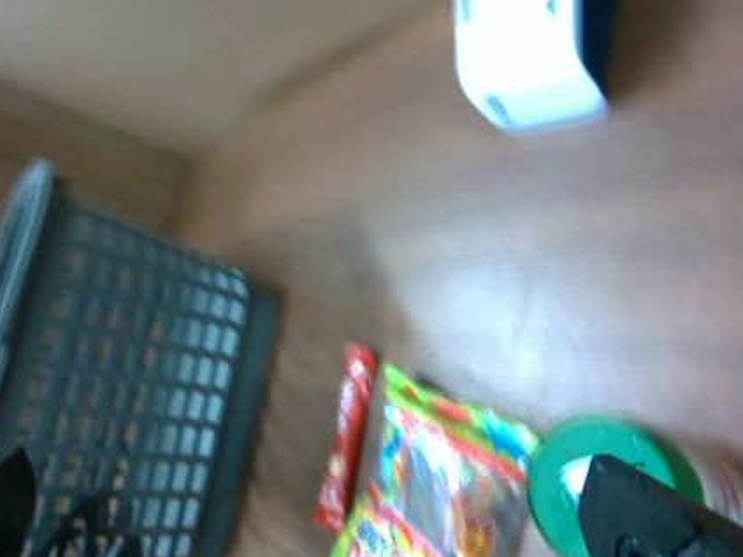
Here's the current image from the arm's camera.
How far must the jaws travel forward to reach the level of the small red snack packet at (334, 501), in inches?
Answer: 11.1 inches
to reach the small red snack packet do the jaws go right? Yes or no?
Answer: yes
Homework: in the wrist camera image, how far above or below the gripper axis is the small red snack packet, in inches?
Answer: down by 11.9 inches
